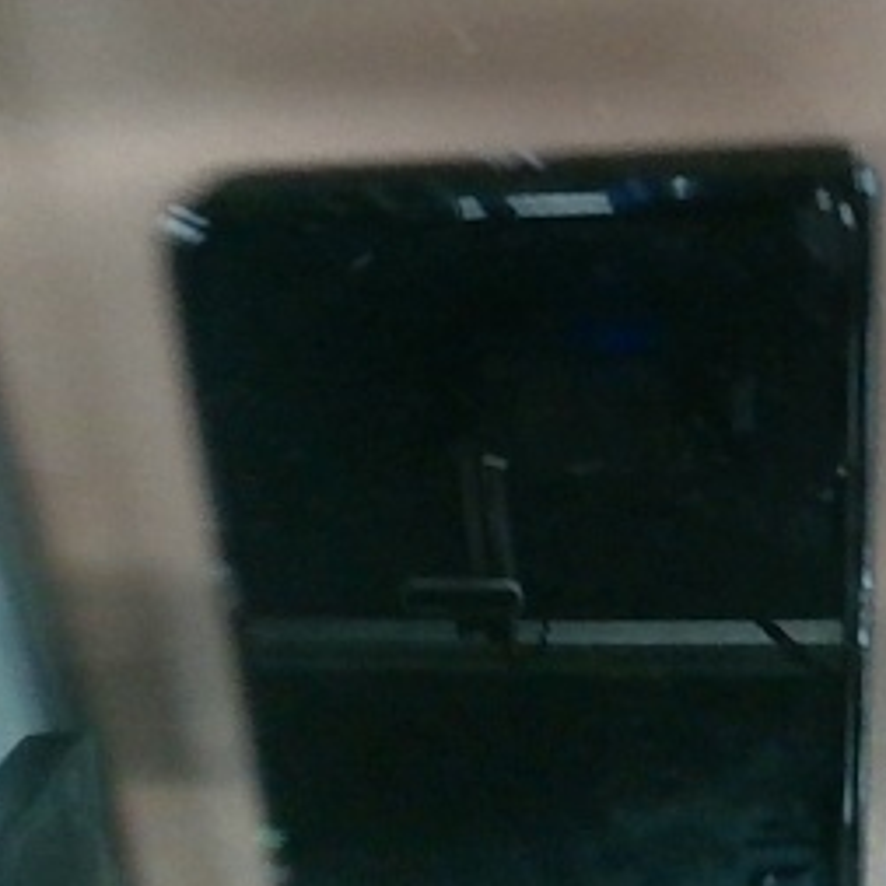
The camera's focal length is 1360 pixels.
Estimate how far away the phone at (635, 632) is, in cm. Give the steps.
Physical span ~ 6.9 cm
Opposite edges: (236, 632), (866, 632)
Apparent span = 866 - 236 = 630 px
Distance = focal length * physical span / apparent span = 1360 * 6.9 / 630 = 14.9 cm
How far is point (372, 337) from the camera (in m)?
0.136
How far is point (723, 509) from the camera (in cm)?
14.2
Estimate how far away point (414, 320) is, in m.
0.136
